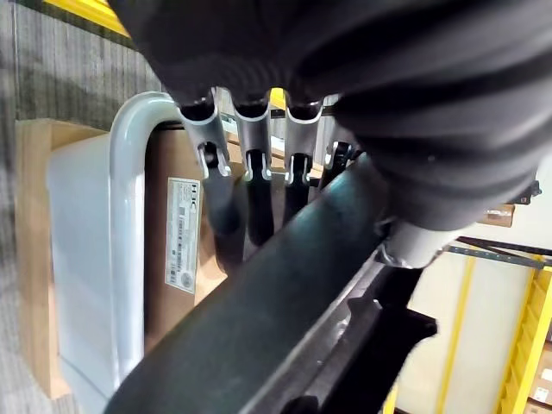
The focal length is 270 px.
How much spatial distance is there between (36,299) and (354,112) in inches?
27.89

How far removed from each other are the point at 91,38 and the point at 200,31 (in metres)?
0.725

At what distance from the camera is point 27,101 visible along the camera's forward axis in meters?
0.518

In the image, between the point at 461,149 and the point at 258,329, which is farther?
the point at 258,329

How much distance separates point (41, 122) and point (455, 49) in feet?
2.293

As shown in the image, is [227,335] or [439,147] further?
[227,335]

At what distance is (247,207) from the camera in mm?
164

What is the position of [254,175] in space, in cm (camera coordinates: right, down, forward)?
(-1.6, -2.9, 16.6)

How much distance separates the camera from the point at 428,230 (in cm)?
9.3

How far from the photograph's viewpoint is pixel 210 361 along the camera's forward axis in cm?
12.2

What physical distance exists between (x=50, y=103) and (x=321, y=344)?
0.703 metres

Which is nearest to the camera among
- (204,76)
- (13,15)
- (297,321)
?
(204,76)

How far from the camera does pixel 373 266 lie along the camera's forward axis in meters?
0.135

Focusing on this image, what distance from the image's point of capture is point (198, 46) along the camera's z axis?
80 mm

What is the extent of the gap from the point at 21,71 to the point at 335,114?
0.705 meters

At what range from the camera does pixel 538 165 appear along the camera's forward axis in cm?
9.0

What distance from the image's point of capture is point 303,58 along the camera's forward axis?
0.071m

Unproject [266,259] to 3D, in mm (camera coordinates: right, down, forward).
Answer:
(-7, 18, 132)

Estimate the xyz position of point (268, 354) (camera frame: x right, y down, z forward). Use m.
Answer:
(-0.005, 0.058, 0.119)

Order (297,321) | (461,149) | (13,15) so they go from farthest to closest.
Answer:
(13,15)
(297,321)
(461,149)

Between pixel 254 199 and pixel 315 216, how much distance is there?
0.042 meters

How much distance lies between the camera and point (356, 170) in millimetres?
151

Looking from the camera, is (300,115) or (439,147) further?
(300,115)
